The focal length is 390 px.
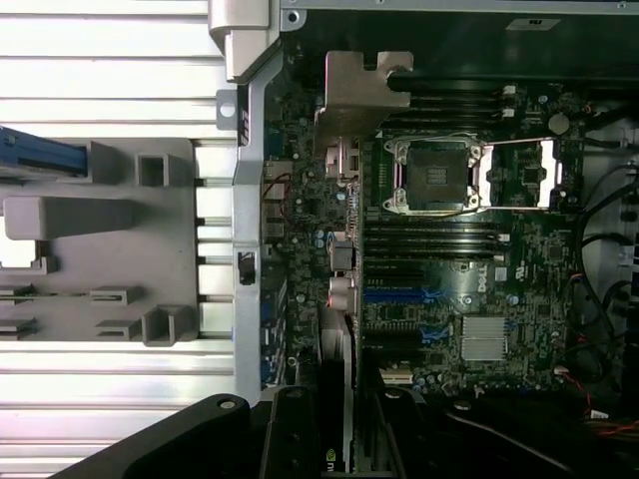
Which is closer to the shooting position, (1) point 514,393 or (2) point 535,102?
(2) point 535,102

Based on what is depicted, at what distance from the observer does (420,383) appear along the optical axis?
1.275 ft

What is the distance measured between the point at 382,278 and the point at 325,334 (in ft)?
0.805

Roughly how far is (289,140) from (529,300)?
284 millimetres

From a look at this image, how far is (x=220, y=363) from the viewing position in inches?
16.24

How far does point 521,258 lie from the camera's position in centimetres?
38.3

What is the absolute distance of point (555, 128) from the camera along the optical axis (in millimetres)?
365

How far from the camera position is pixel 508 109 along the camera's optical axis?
0.354 meters

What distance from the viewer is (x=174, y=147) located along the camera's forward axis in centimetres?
38.8

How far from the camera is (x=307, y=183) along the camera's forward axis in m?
0.375

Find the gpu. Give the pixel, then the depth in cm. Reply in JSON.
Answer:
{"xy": [347, 399], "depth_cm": 12.8}

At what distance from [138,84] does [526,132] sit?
38.0cm

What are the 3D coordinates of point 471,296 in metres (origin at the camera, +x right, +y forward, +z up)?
(0.151, 0.387, -0.052)

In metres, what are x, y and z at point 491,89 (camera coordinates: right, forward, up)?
(0.161, 0.363, 0.144)

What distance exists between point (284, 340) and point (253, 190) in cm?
19.1

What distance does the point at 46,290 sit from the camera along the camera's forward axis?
0.399m

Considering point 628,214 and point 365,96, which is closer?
point 365,96

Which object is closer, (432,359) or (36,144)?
(36,144)
